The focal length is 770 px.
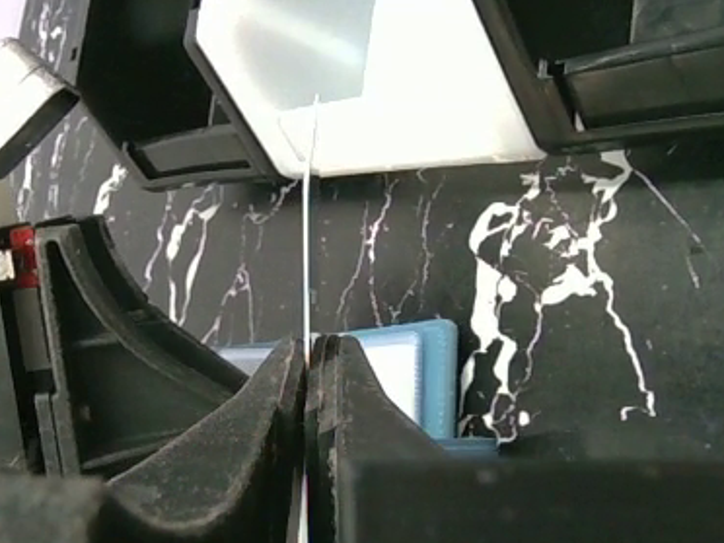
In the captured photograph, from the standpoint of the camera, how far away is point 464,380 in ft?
0.875

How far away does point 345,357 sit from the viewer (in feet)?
0.412

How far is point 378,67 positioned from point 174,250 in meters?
0.169

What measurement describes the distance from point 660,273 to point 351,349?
127mm

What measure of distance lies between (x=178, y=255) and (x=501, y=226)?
0.702 feet

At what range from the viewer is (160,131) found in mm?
391

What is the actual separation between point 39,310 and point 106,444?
0.156 feet

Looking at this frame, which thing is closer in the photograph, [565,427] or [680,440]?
[680,440]

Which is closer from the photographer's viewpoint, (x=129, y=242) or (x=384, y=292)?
(x=384, y=292)

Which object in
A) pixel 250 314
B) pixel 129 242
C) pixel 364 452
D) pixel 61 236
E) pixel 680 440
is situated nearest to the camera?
pixel 364 452

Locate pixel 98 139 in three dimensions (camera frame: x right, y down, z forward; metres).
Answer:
(-0.181, -0.091, 0.522)

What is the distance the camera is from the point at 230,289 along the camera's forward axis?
378mm

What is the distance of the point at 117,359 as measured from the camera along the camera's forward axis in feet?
0.792

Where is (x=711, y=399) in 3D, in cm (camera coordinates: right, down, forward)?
(9.4, 3.4, 20.6)

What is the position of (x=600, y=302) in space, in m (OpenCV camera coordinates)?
(0.073, 0.009, 0.234)

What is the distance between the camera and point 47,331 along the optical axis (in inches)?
9.19

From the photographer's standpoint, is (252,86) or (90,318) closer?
(90,318)

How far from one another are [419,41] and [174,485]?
0.850 feet

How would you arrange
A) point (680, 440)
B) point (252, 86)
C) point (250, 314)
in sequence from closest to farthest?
point (680, 440), point (252, 86), point (250, 314)

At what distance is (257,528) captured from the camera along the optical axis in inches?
3.06

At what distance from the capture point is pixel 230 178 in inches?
13.26

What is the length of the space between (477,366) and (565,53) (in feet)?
0.353

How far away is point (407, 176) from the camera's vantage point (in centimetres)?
30.2
